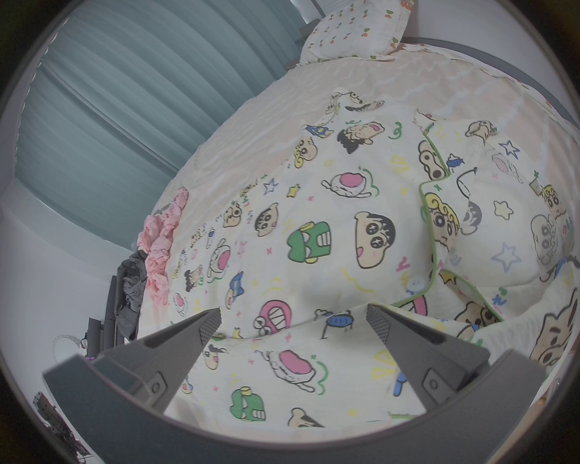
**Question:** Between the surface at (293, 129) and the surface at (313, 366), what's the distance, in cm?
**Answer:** About 36.2 centimetres.

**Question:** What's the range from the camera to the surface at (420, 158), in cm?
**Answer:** 11.5 centimetres, roughly.

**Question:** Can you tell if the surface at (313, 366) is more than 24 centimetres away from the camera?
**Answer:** no

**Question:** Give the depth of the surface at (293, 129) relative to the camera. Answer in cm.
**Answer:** 27.9 centimetres from the camera.

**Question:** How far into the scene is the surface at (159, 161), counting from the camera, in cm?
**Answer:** The surface at (159, 161) sits about 109.2 centimetres away.

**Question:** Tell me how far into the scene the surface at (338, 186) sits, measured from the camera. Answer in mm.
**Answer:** Close to 169 millimetres.

